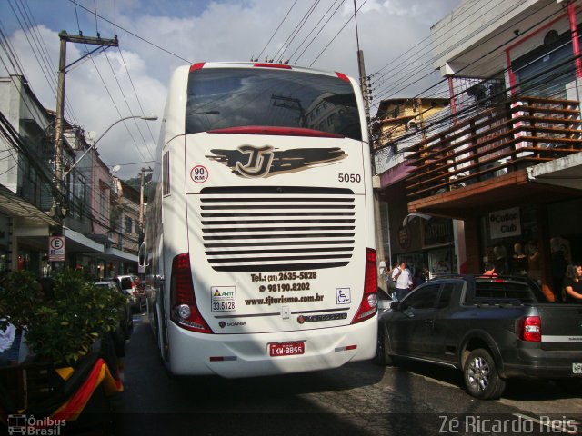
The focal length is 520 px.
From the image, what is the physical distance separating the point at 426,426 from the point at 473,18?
13.1 metres

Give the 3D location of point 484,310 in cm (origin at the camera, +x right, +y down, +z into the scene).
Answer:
(248, 119, 667)

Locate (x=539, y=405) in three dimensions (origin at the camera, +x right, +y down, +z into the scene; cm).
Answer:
(296, 224, 619)

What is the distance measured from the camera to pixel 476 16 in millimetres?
14812

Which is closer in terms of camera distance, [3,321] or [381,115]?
[3,321]

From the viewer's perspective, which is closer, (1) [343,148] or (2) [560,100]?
(1) [343,148]

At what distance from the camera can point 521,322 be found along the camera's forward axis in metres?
6.01

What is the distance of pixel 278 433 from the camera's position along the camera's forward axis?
497cm

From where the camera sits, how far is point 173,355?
17.8ft

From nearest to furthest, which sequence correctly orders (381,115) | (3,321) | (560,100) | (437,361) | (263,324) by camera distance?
1. (3,321)
2. (263,324)
3. (437,361)
4. (560,100)
5. (381,115)

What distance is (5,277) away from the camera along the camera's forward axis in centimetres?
489

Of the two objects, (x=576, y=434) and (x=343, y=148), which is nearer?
(x=576, y=434)

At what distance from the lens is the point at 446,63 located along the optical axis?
1602 cm

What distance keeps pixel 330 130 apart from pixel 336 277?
1.75 meters

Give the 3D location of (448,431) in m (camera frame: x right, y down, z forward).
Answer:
(1.54, 2.09, 5.06)

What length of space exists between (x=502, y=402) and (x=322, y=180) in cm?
343

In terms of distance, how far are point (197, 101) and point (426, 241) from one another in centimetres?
1410

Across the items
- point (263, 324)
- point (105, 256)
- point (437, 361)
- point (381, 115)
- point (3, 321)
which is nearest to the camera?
point (3, 321)

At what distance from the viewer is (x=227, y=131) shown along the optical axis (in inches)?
228

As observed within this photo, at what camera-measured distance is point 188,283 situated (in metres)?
5.52

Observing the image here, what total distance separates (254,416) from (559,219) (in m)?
9.85

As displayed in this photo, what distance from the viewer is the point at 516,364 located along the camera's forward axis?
5945mm

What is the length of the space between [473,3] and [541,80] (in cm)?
340
